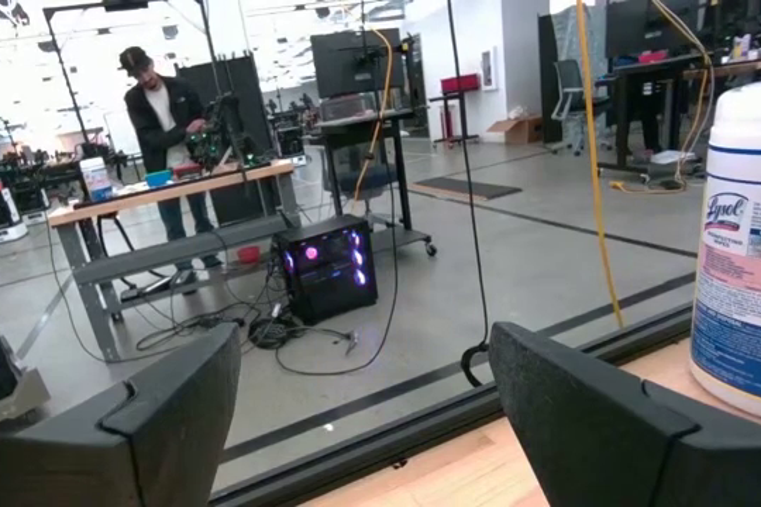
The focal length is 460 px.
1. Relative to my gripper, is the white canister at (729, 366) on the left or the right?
right
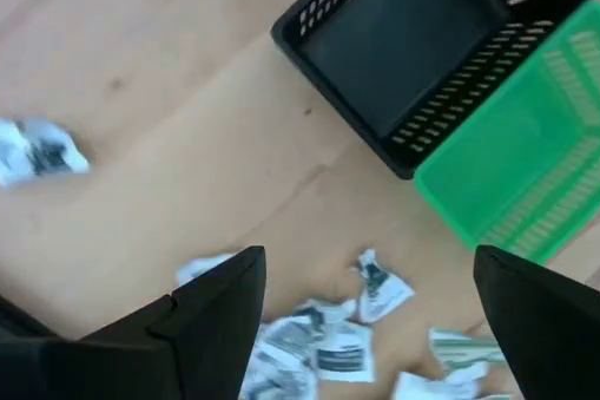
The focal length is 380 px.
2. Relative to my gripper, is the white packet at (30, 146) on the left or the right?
left
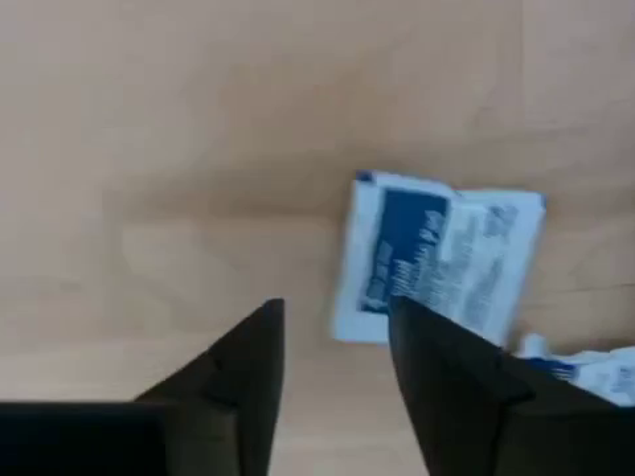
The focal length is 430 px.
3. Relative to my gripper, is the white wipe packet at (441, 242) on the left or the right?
right
